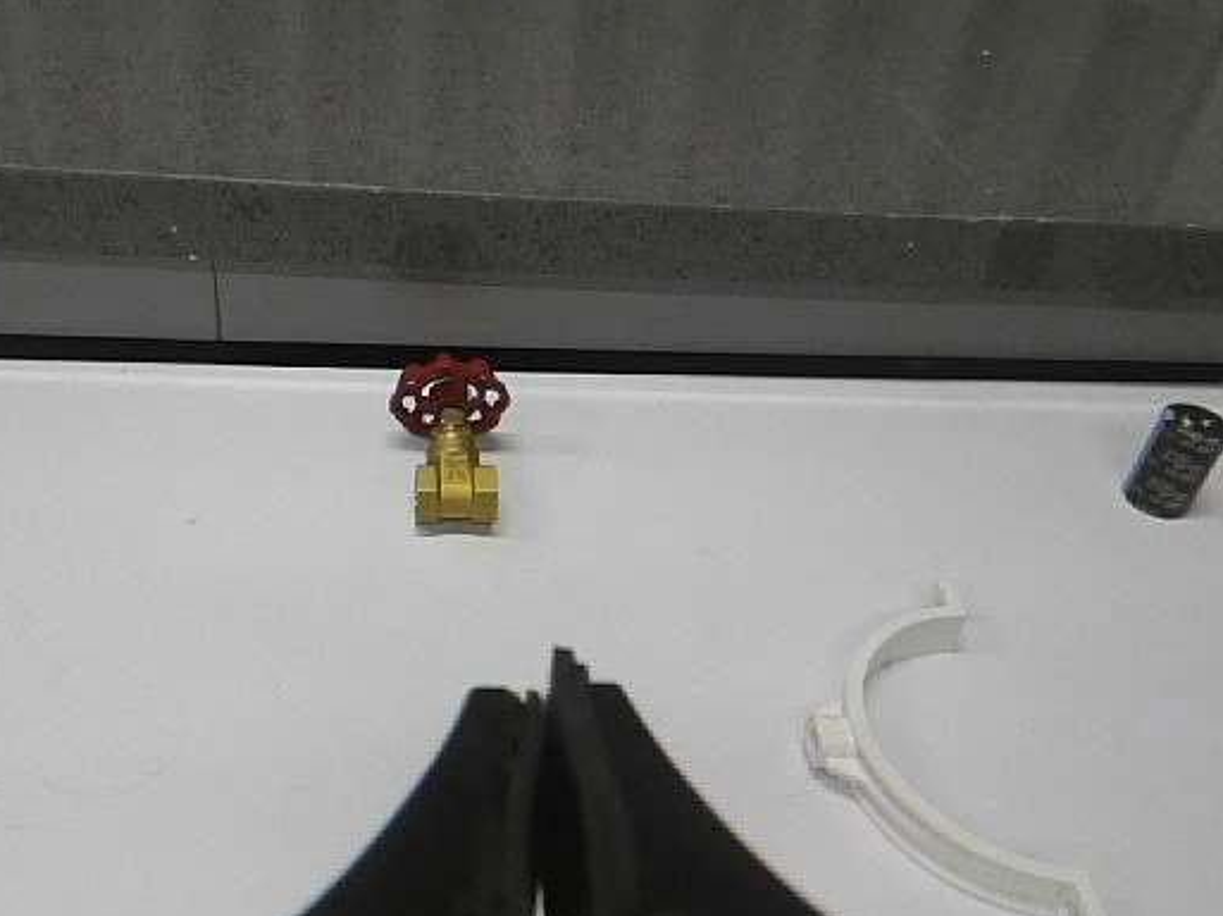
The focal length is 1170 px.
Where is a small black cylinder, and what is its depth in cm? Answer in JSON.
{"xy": [1188, 440], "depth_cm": 52.2}
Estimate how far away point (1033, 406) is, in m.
0.611
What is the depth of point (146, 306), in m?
0.556
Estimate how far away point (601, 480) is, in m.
0.528
